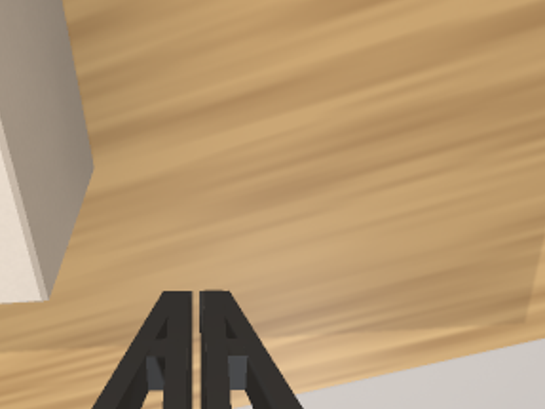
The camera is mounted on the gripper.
Report the depth value at the surface at column 405, row 345. I need it in centimeters.
=> About 17 cm.
Report the depth value at the surface at column 435, row 191. I need it in centimeters.
=> 14 cm from the camera.
Tell me the distance from the camera to the surface at column 297, row 223. I need it in centimeters.
=> Looks like 14 cm.
